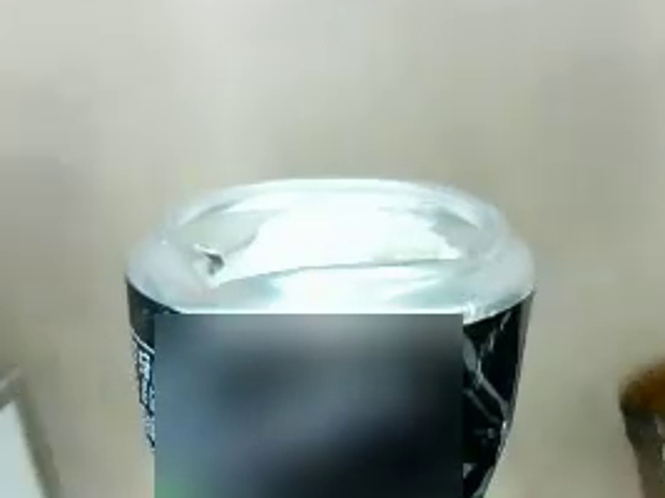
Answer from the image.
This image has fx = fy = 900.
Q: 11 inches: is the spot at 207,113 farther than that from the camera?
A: no
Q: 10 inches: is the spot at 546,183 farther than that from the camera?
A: no
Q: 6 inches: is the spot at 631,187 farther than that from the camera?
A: yes
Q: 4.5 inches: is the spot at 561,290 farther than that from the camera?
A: yes
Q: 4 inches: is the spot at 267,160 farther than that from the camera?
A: yes
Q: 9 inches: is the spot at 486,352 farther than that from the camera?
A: no
